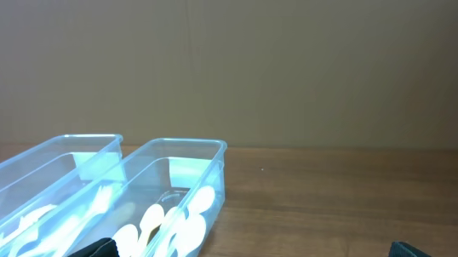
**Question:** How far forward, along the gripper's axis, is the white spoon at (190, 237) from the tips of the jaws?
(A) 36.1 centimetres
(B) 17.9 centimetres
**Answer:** (B)

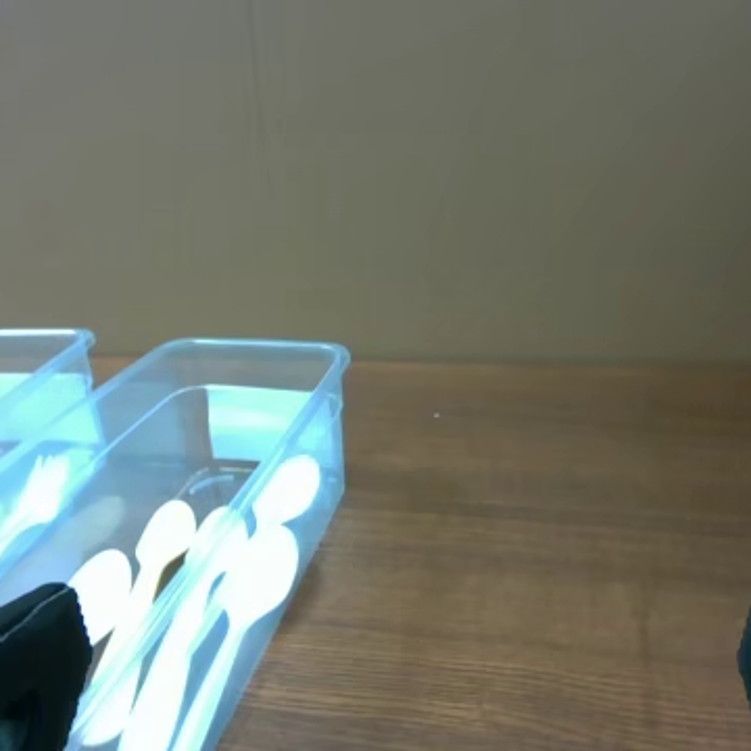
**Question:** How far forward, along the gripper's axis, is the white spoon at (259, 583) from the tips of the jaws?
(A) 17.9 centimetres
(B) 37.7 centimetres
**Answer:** (A)

